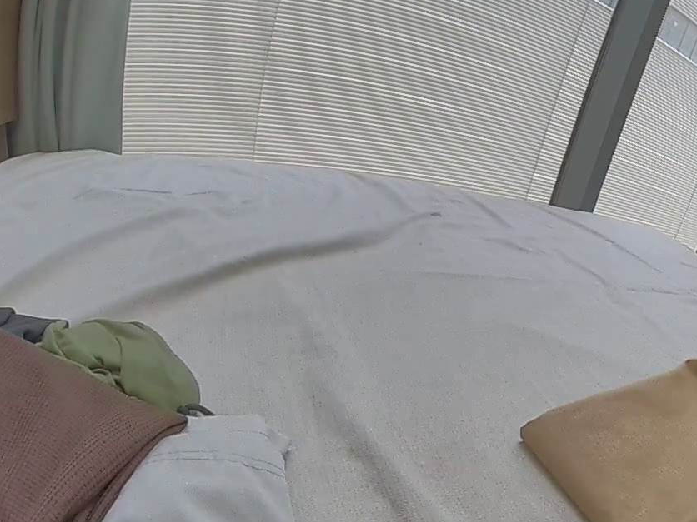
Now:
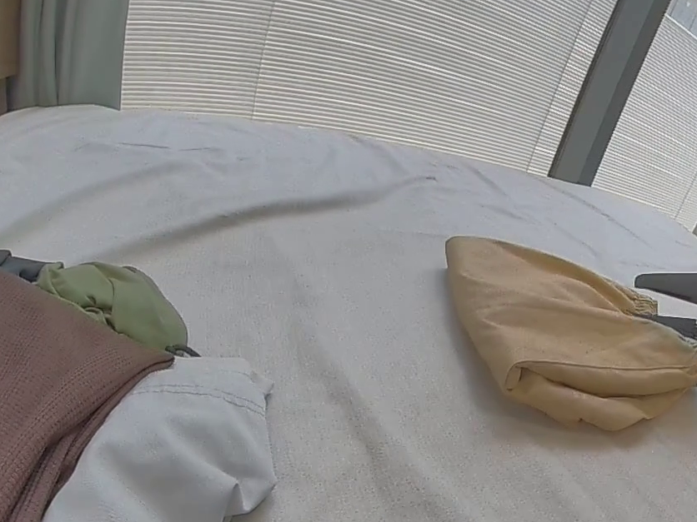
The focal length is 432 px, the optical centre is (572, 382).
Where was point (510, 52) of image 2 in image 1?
[506, 83]
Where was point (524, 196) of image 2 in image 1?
[530, 227]
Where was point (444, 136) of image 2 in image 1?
[445, 170]
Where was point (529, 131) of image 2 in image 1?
[526, 158]
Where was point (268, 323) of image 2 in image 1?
[281, 375]
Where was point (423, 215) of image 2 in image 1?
[431, 252]
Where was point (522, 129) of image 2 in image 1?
[521, 158]
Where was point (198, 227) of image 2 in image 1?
[205, 276]
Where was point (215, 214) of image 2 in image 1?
[221, 261]
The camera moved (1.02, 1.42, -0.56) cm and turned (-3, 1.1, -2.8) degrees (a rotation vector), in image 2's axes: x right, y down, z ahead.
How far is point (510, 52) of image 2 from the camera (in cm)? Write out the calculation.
Match in image 1: (506, 83)
Lens distortion: too large to triangulate
Estimated depth ≈ 109.3 cm
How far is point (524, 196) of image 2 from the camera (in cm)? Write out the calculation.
Match in image 1: (530, 227)
Lens distortion: too large to triangulate
Estimated depth ≈ 90.5 cm
